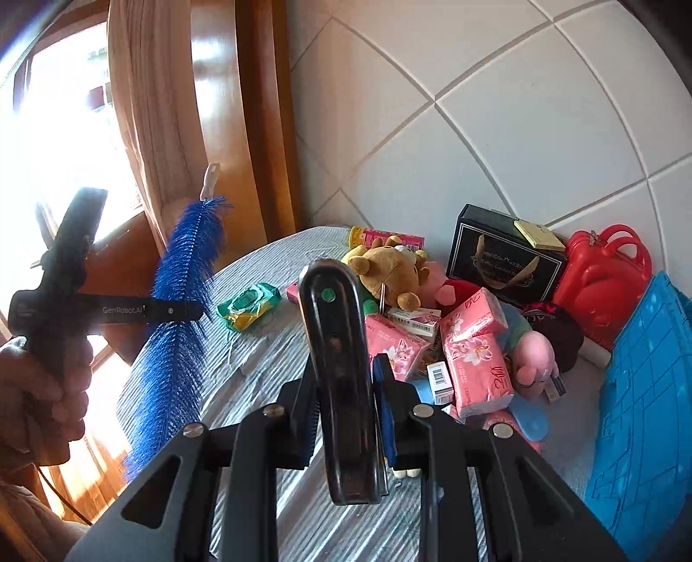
[INFO] depth to the point at x=535, y=131: 41.6 centimetres
[INFO] farther from camera (the point at x=465, y=334 vs the point at x=513, y=274): The point at x=513, y=274
[INFO] the point at x=423, y=186 z-depth: 68.6 centimetres
[INFO] greater camera distance (the point at x=436, y=77, the point at x=365, y=156): The point at x=365, y=156
[INFO] distance from camera to the point at x=519, y=257: 50.5 centimetres
[INFO] estimated 3D distance, the point at x=535, y=131 to the point at x=465, y=334: 50.7 centimetres
